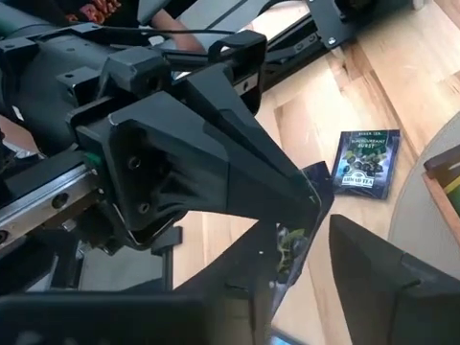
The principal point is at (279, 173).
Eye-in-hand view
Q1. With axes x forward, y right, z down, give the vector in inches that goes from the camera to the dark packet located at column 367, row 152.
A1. 12.7, 3.7, -0.9

